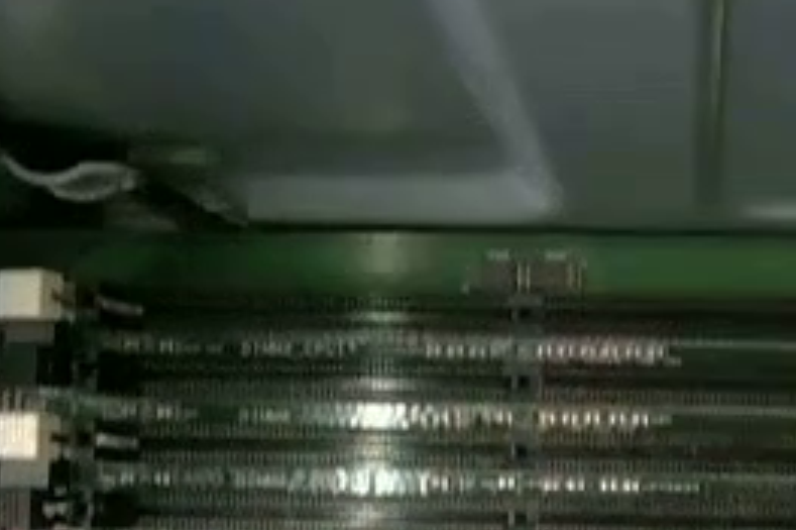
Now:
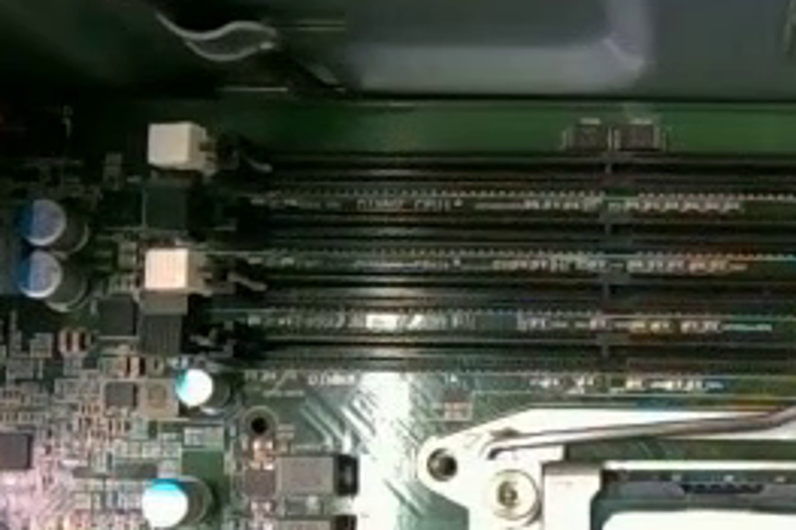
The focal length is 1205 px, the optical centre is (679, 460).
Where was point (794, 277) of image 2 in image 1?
[723, 432]
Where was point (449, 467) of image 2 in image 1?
out of view
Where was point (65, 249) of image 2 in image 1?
out of view
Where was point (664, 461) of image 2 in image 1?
out of view
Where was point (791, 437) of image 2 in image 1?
out of view
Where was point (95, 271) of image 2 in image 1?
out of view
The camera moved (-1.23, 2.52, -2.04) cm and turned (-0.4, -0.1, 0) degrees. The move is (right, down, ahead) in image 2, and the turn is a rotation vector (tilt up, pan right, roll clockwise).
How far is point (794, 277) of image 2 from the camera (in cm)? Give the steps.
Same point in image 1: (723, 432)
Lens distortion: small
With the camera's turn undone = (723, 432) rotated by (0.4, 0.1, 0) degrees = (725, 424)
Parallax in y = 424 - 277 = 147 px
Pixels from centre = 424 - 460 = -36 px
Depth = (focal length * move down - pixels from centre * move ahead) / parallax = (1205 * 2.52 - (-36) * (-2.04)) / 147 = (3036.6 - 73.44) / 147 = 2963.16 / 147 = 20.2 cm
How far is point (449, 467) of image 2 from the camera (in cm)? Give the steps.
Same point in image 1: out of view, so can't triangulate
Depth: about 20.6 cm
